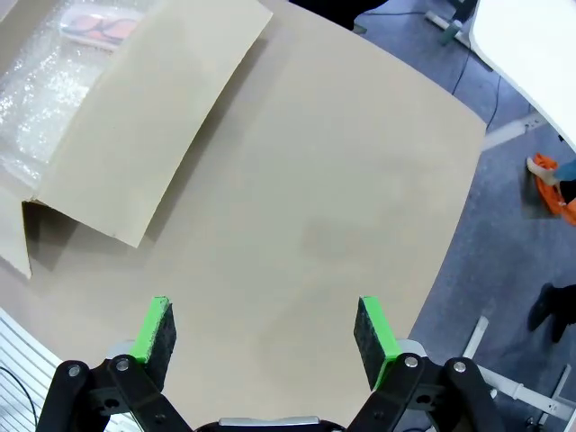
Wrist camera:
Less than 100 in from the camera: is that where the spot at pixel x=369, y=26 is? yep
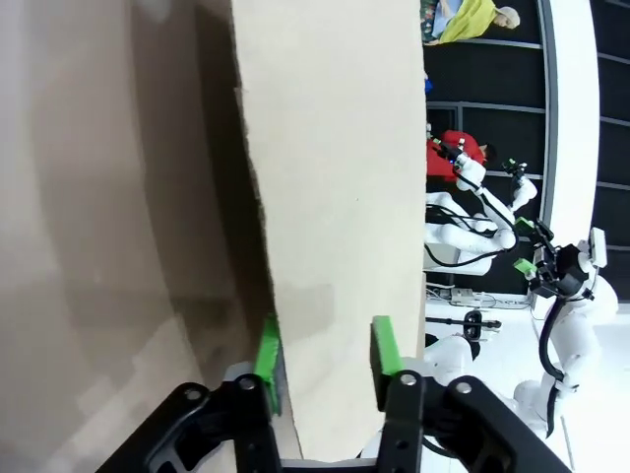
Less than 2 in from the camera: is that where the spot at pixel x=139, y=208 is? nope
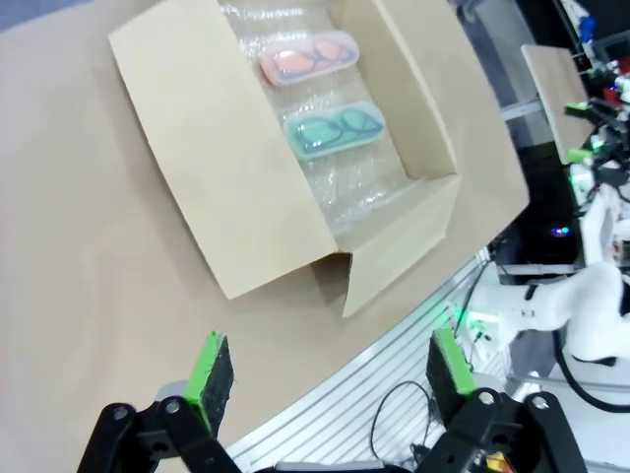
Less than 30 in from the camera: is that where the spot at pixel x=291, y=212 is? yep
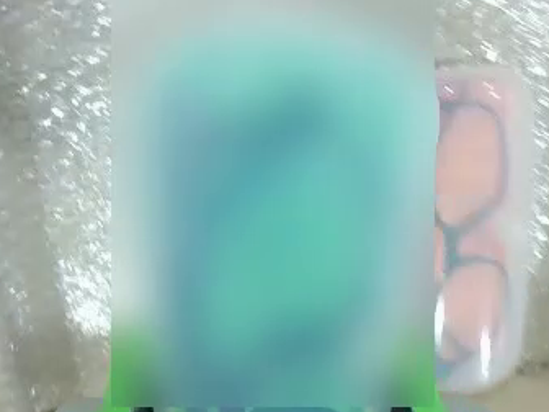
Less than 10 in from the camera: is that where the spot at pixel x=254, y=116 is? yep
